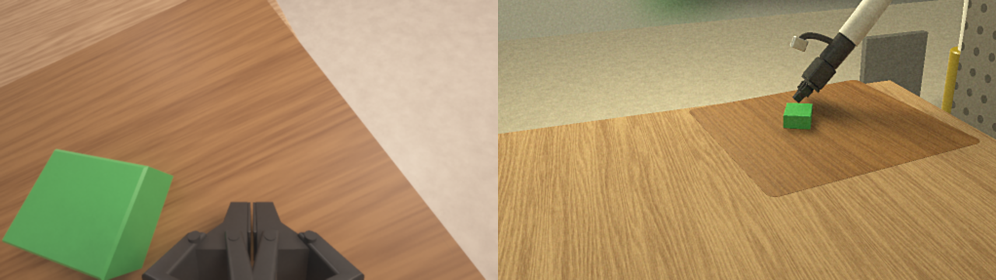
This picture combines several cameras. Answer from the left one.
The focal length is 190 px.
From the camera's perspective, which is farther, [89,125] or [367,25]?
[367,25]

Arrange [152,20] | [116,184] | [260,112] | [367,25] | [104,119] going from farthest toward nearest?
[367,25]
[152,20]
[104,119]
[260,112]
[116,184]

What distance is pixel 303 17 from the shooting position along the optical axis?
1259 mm

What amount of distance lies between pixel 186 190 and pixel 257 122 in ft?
0.209

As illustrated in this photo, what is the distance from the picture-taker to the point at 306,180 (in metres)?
0.112

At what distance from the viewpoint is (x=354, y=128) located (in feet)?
0.386

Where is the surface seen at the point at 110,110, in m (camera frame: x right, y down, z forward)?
(-0.116, -0.025, 0.161)

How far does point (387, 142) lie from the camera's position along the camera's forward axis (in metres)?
0.870

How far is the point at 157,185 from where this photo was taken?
11.3cm

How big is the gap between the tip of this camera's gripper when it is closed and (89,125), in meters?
0.154

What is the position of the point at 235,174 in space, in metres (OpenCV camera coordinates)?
(-0.008, 0.022, 0.121)

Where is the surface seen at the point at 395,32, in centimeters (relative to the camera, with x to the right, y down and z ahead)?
(82.3, -60.5, 108.6)

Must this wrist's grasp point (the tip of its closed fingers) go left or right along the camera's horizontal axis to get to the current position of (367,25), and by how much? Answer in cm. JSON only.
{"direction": "right", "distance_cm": 69.8}

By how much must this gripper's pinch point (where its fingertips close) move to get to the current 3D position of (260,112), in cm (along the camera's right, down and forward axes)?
(0.7, -5.8, 3.5)

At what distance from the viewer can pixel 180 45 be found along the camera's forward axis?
17.6 centimetres

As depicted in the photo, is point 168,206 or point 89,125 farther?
point 89,125

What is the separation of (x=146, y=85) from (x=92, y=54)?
0.087 metres

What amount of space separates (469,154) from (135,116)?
1186 millimetres

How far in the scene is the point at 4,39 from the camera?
9.53 inches

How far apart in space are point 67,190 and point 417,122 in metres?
1.166

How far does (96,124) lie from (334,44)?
1278 mm

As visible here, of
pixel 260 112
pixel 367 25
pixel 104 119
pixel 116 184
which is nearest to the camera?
pixel 116 184

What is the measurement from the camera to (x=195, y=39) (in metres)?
0.175

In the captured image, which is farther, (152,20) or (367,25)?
(367,25)

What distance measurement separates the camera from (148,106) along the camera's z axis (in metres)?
0.155

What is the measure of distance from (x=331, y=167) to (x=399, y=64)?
122.6cm
